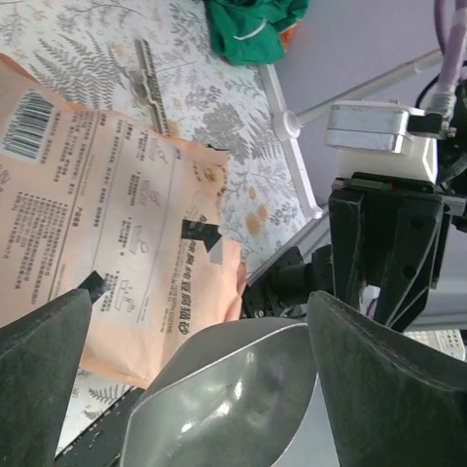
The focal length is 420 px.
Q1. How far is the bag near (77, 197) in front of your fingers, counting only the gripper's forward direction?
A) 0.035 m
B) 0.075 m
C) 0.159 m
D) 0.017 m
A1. C) 0.159 m

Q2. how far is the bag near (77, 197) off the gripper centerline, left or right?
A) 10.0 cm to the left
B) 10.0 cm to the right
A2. A) 10.0 cm to the left

